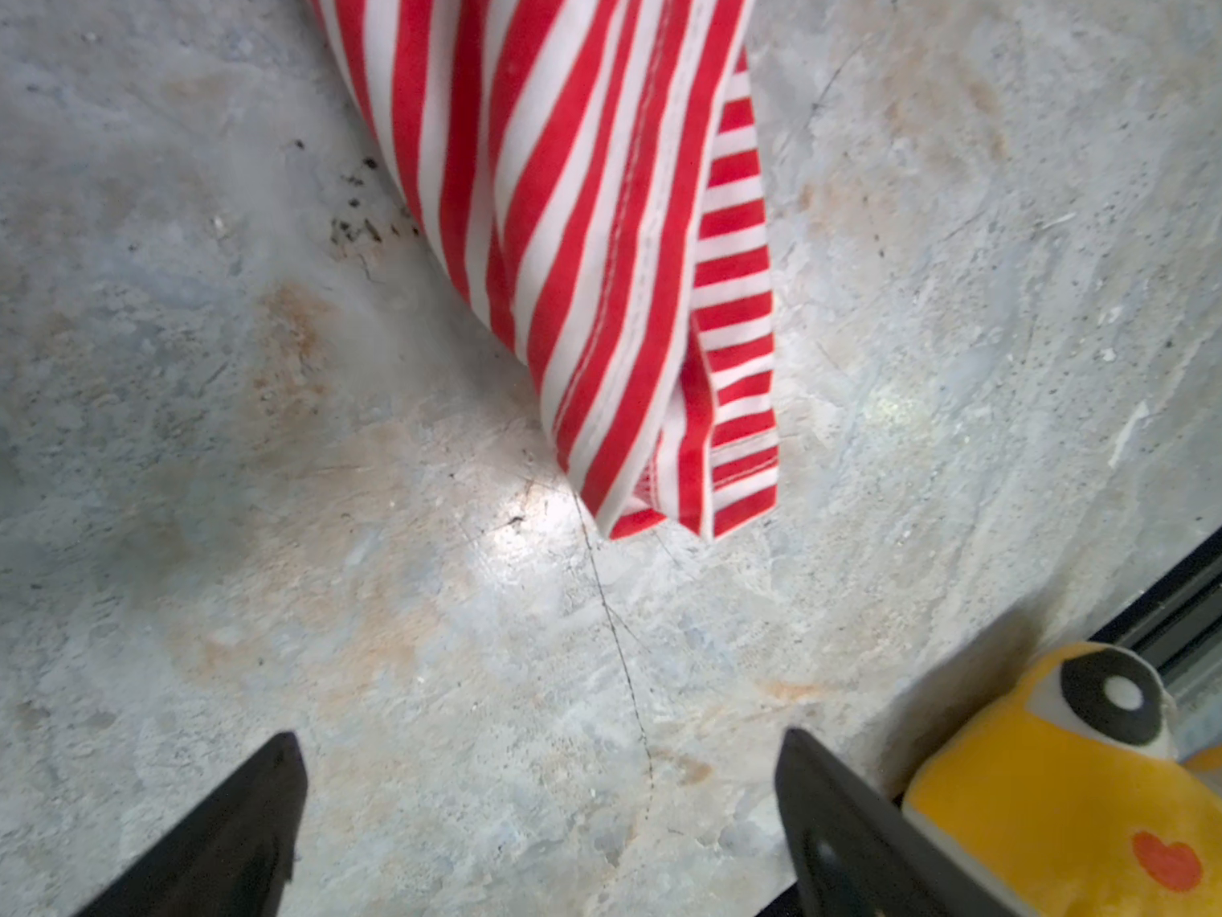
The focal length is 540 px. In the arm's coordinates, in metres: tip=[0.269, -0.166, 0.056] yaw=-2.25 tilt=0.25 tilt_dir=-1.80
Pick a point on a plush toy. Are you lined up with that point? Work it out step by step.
Plush toy: at (1084, 805)
Going straight down, the gripper lands at: (495, 581)
Offset right in the image ≈ 0.179 m
Offset up in the image ≈ -0.079 m
Image right, in the arm's axes = (cos(yaw), sin(yaw)) = (cos(-2.25), sin(-2.25)) = (-0.628, -0.778)
Image up, in the arm's axes = (-sin(yaw), cos(yaw)) = (0.778, -0.628)
Move = offset right * image right + offset up * image up = 0.179 * (-0.628, -0.778) + (-0.079) * (0.778, -0.628) = (-0.174, -0.090) m
Target = tip + move = (0.269, -0.166) + (-0.174, -0.090) = (0.095, -0.256) m
Length of the move = sqrt((-0.174)^2 + (-0.090)^2) = 0.196 m
Lined up (within 0.02 m)? 0.196 >= 0.02, so no
